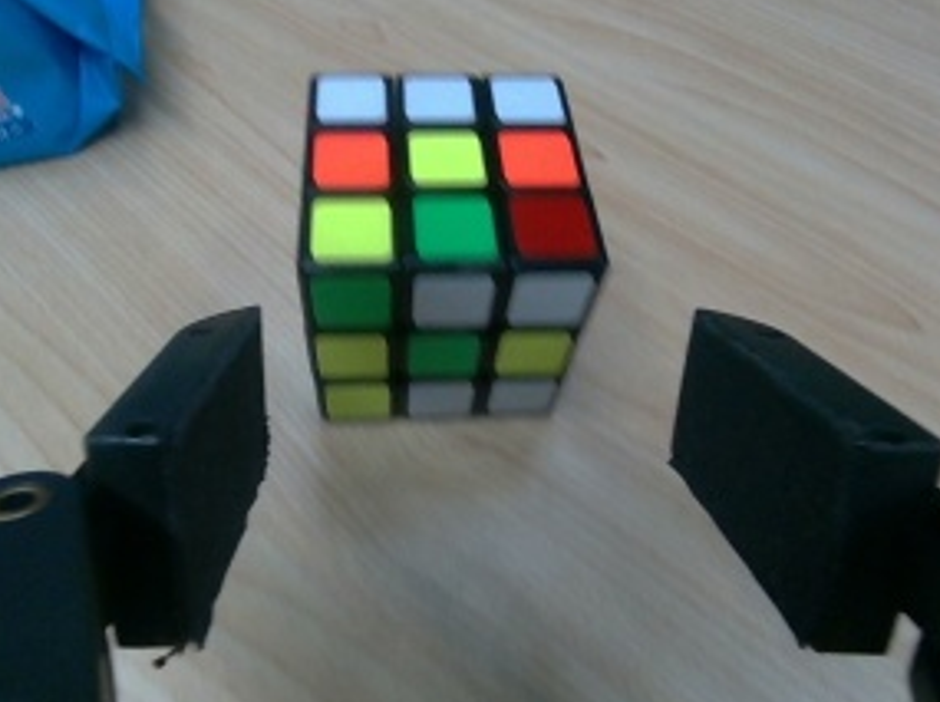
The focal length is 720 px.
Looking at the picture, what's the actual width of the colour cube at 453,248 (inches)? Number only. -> 2.1
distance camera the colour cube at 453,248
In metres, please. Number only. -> 0.127
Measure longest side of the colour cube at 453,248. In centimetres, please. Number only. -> 7.5
